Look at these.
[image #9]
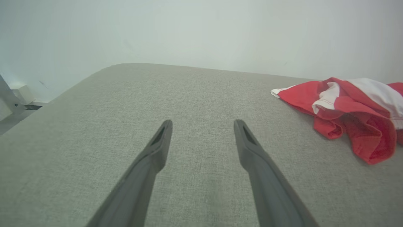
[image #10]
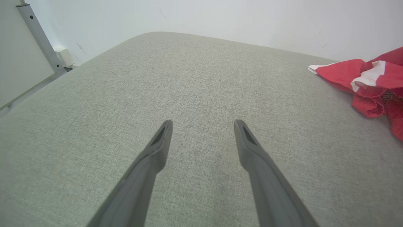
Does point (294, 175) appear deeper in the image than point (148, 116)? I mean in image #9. No.
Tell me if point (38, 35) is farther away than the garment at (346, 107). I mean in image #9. Yes.
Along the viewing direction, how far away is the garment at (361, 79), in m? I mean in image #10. Around 0.20 metres.
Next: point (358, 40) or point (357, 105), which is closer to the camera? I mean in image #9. The closer one is point (357, 105).
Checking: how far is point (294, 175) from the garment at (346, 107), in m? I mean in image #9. I get 0.12 metres.
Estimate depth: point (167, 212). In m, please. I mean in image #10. Roughly 0.14 metres.
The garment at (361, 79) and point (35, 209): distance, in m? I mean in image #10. Straight line: 0.42 metres.
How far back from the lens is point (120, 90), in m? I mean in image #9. Somewhere near 0.30 metres.
